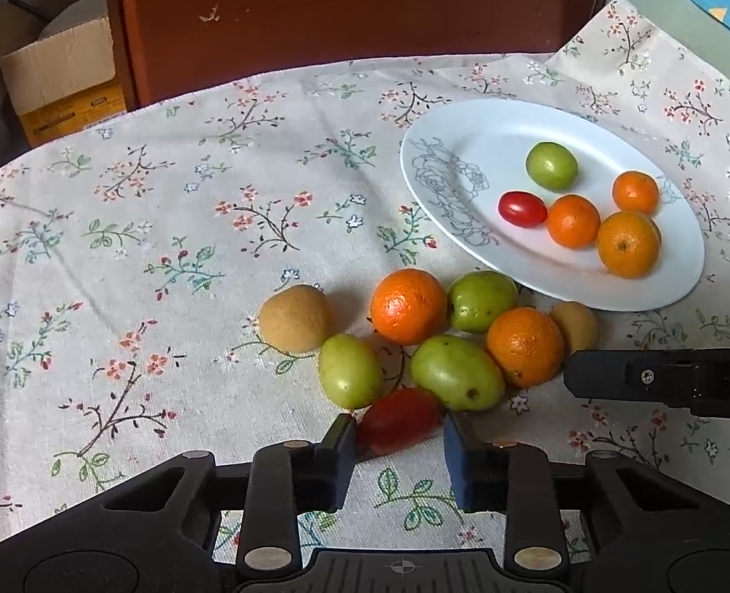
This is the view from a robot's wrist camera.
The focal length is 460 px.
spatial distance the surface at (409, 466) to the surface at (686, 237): 23.0 cm
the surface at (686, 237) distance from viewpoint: 24.2 cm
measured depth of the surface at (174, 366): 18.3 cm
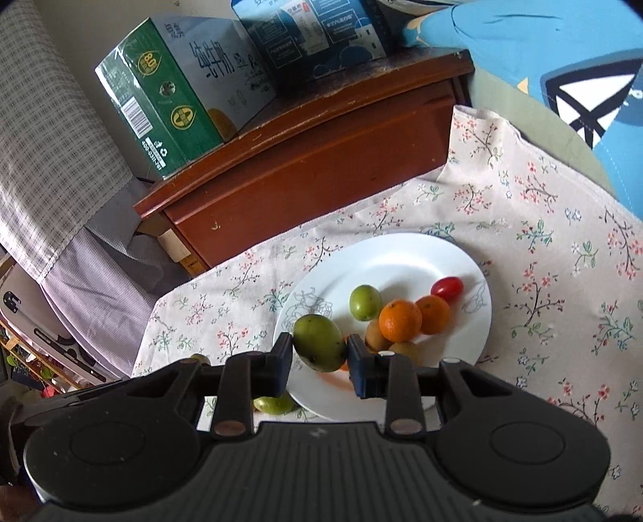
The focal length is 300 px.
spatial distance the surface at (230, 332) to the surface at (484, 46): 43.2 cm
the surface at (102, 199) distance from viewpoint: 50.7 cm
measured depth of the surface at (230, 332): 35.0 cm
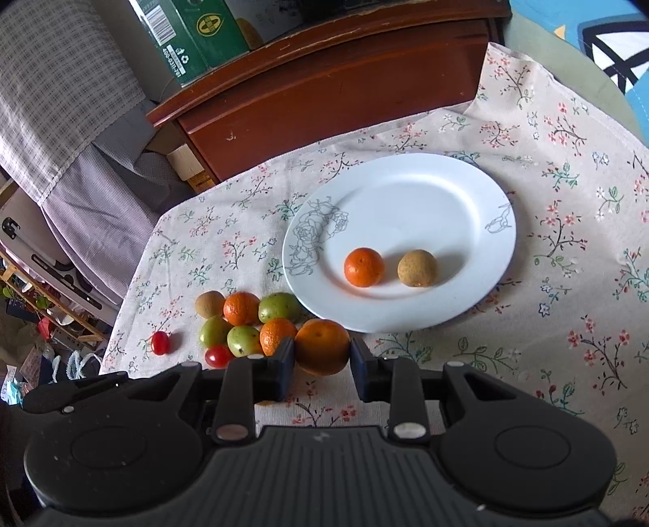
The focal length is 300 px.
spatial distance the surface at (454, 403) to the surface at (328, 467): 4.2 cm
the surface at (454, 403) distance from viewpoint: 7.1 cm
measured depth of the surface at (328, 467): 4.7 cm
